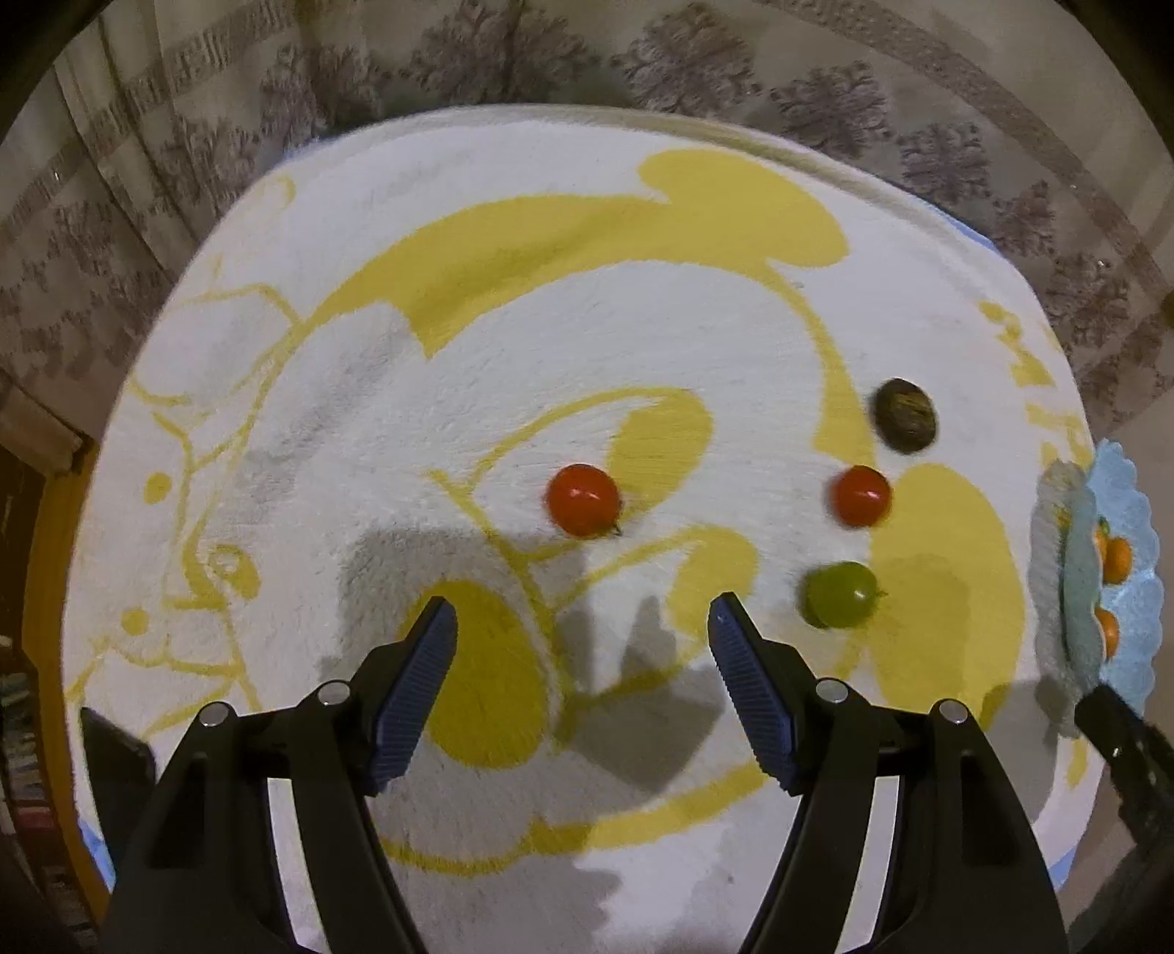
Q1. In the real world, how wide is the red tomato at column 585, row 505?
A1. 2.9 cm

Q2. Find the distance between the red tomato at column 585, row 505 and the camera.
A2. 15.9 cm

Q3. Camera-to-cloth at column 442, row 310 range?
A3. 19.9 cm

